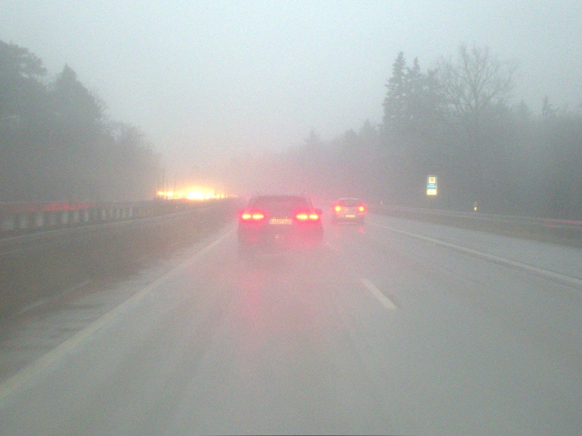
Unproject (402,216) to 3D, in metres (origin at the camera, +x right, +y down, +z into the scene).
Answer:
(7.13, -0.07, 79.69)

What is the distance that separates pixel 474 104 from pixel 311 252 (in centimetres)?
5483

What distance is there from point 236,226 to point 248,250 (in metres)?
0.58

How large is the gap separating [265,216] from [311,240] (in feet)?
3.54

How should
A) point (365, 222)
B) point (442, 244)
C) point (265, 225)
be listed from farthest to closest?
point (442, 244), point (365, 222), point (265, 225)

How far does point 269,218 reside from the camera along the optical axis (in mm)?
25650

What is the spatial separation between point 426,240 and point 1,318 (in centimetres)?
6729

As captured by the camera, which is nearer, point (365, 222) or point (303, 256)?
point (303, 256)

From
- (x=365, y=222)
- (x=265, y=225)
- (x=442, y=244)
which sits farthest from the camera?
(x=442, y=244)

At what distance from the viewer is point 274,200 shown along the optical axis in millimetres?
25624

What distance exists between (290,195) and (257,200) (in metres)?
0.69

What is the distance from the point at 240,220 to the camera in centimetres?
2557

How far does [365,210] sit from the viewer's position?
64.6 m

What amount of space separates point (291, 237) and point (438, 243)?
179ft

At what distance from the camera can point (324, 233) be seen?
2569 cm

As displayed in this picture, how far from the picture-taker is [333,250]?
25.7 meters

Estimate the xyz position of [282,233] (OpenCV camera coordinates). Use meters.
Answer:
(-0.17, 0.32, 25.72)

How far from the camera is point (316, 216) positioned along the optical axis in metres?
25.7

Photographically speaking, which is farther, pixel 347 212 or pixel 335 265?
pixel 347 212

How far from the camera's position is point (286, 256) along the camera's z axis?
25.7 meters

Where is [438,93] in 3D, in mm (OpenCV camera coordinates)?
(9356, -7892, 79136)

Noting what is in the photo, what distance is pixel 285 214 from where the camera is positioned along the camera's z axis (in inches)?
1011

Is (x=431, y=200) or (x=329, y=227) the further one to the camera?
(x=431, y=200)
